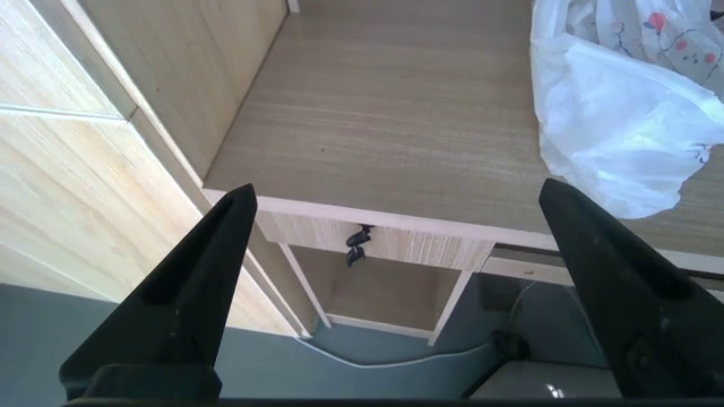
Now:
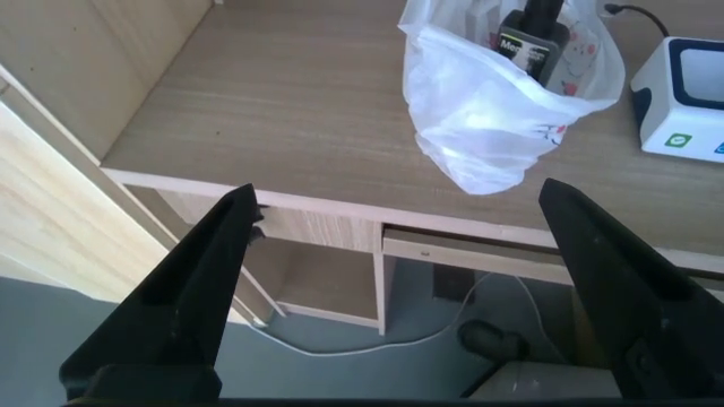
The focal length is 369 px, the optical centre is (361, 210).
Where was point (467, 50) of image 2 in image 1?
[634, 68]
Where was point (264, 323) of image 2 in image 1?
[309, 335]
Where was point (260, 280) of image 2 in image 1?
[317, 294]
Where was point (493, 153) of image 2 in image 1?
[649, 175]
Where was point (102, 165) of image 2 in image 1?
[204, 186]
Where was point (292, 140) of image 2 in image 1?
[406, 158]
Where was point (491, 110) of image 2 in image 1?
[659, 131]
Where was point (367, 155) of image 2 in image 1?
[488, 174]
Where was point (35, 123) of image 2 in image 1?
[153, 145]
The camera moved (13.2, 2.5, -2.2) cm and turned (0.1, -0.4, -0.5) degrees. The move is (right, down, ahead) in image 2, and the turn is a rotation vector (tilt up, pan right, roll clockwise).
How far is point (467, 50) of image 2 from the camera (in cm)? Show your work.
Match in image 1: (634, 68)
Lens distortion: small
Without the rotation = (634, 68) rotated by (-0.1, 0.4, 0.5) degrees = (639, 70)
Shift in x = 639 − 467 = 172 px
Pixels from centre = 639 − 361 = 278 px
Depth = (focal length × move right − pixels from centre × move ahead) / shift = (369 × 13.2 − 278 × (-2.2)) / 172 = (4870.8 − (-611.6)) / 172 = 5482.4 / 172 = 31.9 cm
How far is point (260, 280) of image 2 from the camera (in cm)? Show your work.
Match in image 1: (317, 294)
Lens distortion: small
Without the rotation = (317, 294) rotated by (-0.1, 0.4, 0.5) degrees = (319, 294)
Shift in x = 319 − 260 = 59 px
Pixels from centre = 319 − 361 = -42 px
Depth = (focal length × move right − pixels from centre × move ahead) / shift = (369 × 13.2 − (-42) × (-2.2)) / 59 = (4870.8 − 92.4) / 59 = 4778.4 / 59 = 81.0 cm
